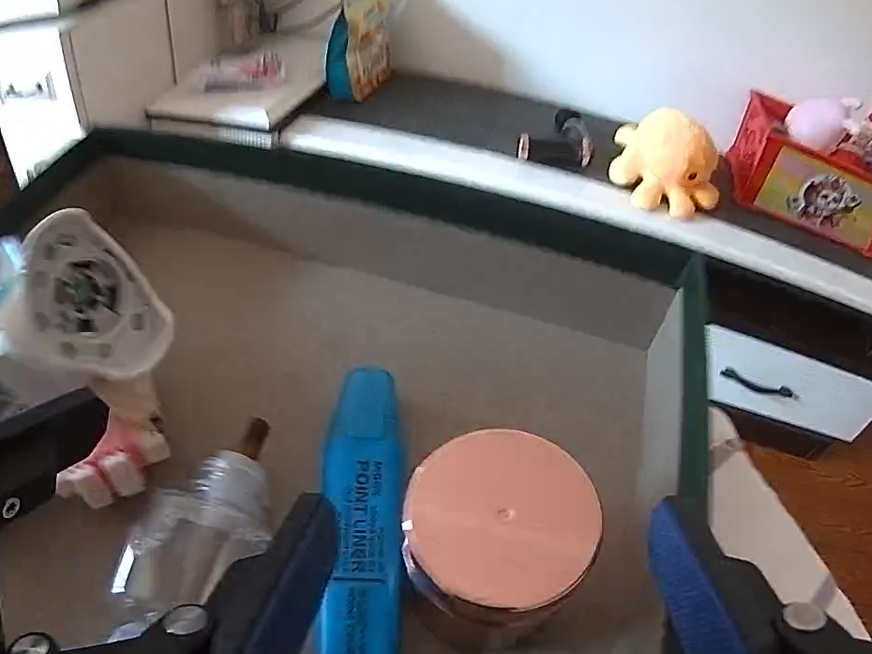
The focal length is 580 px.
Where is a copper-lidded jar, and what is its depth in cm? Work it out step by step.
Location: (503, 523)
Edge pixels: (404, 539), (601, 539)
Span in pixels = 601 - 404 = 197 px
Real span ~ 4.5 cm
Depth = focal length * real span / span in pixels = 580 * 4.5 / 197 = 13.2 cm
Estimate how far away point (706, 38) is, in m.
0.943
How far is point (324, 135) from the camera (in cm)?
92.0
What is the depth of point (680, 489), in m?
0.148
